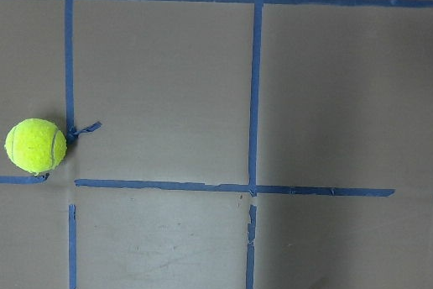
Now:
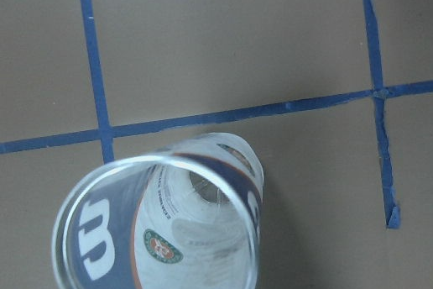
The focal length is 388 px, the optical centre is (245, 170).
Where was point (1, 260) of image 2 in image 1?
[163, 80]
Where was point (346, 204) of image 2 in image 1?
[418, 79]
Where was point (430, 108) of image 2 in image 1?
out of view
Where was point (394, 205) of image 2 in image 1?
out of view
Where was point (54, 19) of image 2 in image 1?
out of view
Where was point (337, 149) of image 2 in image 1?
[420, 39]
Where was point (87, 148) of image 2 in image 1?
[243, 7]
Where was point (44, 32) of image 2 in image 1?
out of view
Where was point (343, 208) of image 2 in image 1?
[416, 82]
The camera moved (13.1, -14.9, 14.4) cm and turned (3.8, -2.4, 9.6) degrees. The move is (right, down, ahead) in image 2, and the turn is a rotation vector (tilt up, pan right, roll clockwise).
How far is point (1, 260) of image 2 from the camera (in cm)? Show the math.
Match in image 1: (163, 80)
Lens distortion: small
With the camera's turn undone = (163, 80) rotated by (-3.8, 2.4, -9.6) degrees = (169, 120)
Shift in x = 169 - 1 = 168 px
Pixels from centre = 169 - 245 = -76 px
Depth = (focal length * move right - pixels from centre * move ahead) / shift = (388 * 13.1 - (-76) * 14.4) / 168 = (5082.8 - (-1094.4)) / 168 = 6177.2 / 168 = 36.8 cm
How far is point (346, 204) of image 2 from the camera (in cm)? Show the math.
Match in image 1: (418, 79)
Lens distortion: small
With the camera's turn undone = (418, 79) rotated by (-3.8, 2.4, -9.6) degrees = (419, 75)
Shift in y = 75 - 204 = -129 px
Pixels from centre = 75 - 170 = -95 px
Depth = (focal length * move down - pixels from centre * move ahead) / shift = (388 * (-14.9) - (-95) * 14.4) / (-129) = (-5781.2 - (-1368)) / (-129) = -4413.2 / (-129) = 34.2 cm
